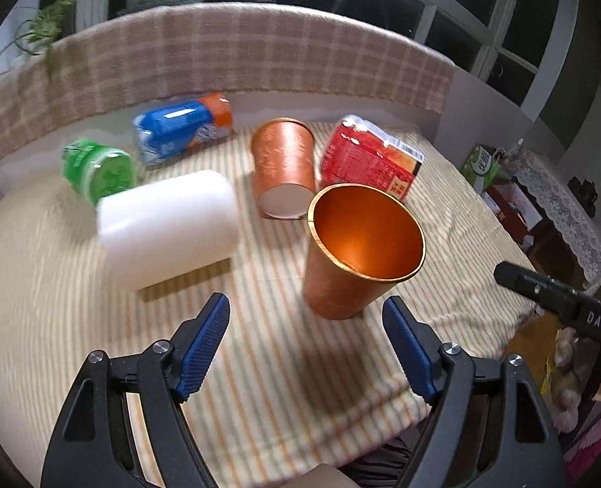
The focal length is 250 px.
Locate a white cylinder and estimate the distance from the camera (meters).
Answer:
(167, 225), 0.140 meters

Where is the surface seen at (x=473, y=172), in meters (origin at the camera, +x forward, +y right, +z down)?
(0.642, 0.577, -0.231)

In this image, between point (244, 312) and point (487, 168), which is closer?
point (244, 312)

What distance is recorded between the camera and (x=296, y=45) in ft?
0.855

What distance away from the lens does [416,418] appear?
5.62 inches

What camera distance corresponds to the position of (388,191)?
23.3 cm

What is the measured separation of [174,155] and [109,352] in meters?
0.236

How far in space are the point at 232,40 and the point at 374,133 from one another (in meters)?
0.222

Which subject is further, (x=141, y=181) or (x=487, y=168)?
(x=487, y=168)

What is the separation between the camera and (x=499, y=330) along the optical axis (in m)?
0.199

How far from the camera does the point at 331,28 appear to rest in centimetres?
24.9

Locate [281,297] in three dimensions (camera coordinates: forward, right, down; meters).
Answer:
(0.194, -0.015, 0.043)

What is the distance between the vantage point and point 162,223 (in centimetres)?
13.8

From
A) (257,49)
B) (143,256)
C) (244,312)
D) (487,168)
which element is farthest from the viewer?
(487,168)

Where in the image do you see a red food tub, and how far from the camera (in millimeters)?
[370, 161], 227 millimeters

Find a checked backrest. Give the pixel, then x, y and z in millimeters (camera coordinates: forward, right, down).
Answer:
[223, 58], at (244, -103, -245)

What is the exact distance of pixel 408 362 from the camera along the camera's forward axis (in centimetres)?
8.0

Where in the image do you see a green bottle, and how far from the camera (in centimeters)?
[99,173], 16.7 centimeters

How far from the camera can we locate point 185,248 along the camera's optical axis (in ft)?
0.501

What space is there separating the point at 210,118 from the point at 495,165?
0.785 metres

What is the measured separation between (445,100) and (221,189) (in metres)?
0.560
